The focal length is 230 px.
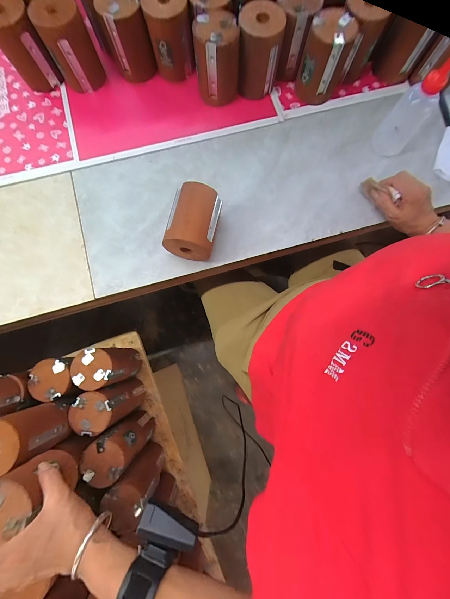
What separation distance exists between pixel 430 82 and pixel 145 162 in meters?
0.50

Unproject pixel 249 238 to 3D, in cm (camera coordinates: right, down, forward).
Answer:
(4.6, -11.3, 43.5)

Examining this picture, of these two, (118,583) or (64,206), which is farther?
(64,206)

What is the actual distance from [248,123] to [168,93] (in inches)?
6.84

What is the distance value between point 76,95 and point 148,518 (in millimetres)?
737

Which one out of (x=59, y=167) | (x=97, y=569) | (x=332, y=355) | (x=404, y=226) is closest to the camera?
(x=332, y=355)

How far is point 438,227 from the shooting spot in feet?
1.30

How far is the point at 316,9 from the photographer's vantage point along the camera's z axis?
42.2cm

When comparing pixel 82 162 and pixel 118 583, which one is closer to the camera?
pixel 118 583

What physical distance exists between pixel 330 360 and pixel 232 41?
21.88 inches

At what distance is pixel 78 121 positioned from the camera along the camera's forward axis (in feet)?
1.59

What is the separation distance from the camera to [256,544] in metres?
0.22

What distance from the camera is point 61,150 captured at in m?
0.46

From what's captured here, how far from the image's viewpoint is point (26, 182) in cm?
44.9

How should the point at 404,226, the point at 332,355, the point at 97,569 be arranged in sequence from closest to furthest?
the point at 332,355, the point at 97,569, the point at 404,226

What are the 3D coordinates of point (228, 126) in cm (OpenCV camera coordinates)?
(0.7, -35.0, 47.7)

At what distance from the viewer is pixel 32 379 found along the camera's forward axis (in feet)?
1.45

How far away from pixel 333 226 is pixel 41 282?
0.54 m

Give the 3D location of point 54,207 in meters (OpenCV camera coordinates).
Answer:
(-0.322, -0.173, 0.442)

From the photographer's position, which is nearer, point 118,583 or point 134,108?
point 118,583

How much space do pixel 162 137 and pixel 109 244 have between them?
0.28 meters

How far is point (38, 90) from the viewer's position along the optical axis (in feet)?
1.60

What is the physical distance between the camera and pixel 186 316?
45.17 inches
